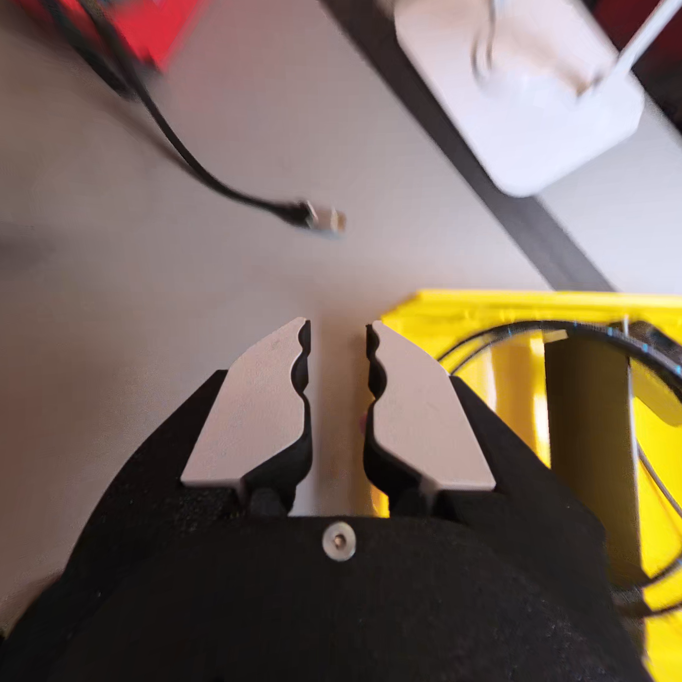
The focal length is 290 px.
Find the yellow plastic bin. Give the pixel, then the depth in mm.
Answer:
(461, 306), 174 mm

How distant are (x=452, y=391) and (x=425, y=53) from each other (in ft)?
1.19

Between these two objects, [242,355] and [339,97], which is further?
[339,97]

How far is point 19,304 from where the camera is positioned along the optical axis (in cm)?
27.1

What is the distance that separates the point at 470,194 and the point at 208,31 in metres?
0.31

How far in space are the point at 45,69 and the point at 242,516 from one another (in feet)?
1.55

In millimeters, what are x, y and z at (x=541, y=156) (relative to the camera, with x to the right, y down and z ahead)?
(193, -178, 275)

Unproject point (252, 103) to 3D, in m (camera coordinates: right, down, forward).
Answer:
(-0.088, -0.237, 0.285)

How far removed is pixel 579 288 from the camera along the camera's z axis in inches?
10.61

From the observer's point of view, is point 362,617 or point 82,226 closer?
point 362,617

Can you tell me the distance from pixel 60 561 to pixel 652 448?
52.8cm

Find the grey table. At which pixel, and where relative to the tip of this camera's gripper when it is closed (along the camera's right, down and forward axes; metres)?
[184,287], offset (-0.147, -0.042, 0.128)

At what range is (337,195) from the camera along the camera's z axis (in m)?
0.28

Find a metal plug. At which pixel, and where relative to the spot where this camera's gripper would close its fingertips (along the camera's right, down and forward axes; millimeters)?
(321, 219), offset (-18, -109, 132)

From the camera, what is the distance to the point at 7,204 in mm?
279

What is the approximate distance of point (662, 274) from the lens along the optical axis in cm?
27.0

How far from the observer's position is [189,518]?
5.6 cm

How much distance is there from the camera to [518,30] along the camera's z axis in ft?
0.91

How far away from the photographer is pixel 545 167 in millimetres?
275
